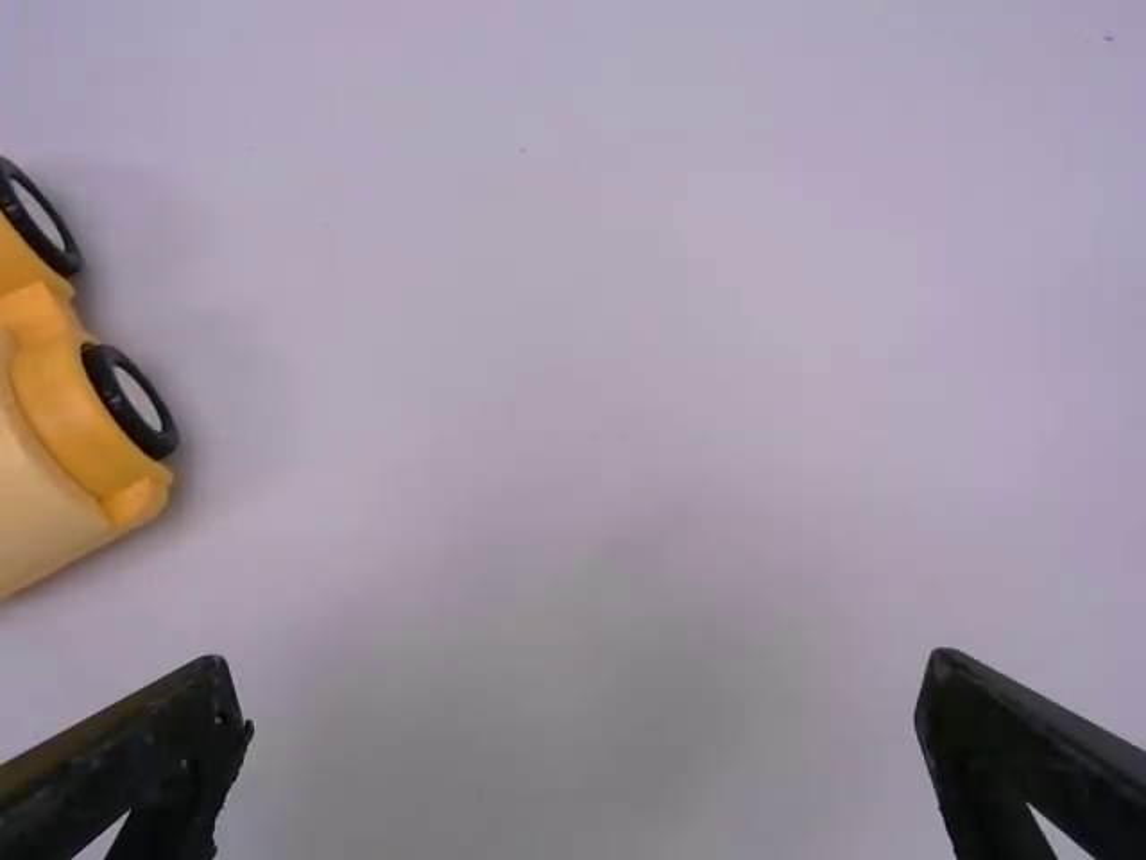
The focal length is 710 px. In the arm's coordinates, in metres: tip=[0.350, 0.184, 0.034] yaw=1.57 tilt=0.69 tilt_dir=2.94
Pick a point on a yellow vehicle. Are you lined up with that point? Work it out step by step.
Yellow vehicle: at (70, 420)
Spot straight below the gripper: (531, 654)
Offset right in the picture ≈ -0.089 m
Offset up in the picture ≈ 0.046 m
Picture right, in the arm's axes = (cos(yaw), sin(yaw)) = (cos(1.57), sin(1.57)) = (0.001, 1.000)
Picture up, in the arm's axes = (-sin(yaw), cos(yaw)) = (-1.000, 0.001)
Move = offset right × picture right + offset up × picture up = -0.089 × (0.001, 1.000) + 0.046 × (-1.000, 0.001) = (-0.046, -0.089) m
Goal = tip + move = (0.350, 0.184) + (-0.046, -0.089) = (0.304, 0.095) m
Distance to move = √((-0.046)² + (-0.089)²) = 0.100 m
Lined up (within 0.02 m)? 0.100 ≥ 0.02, so no
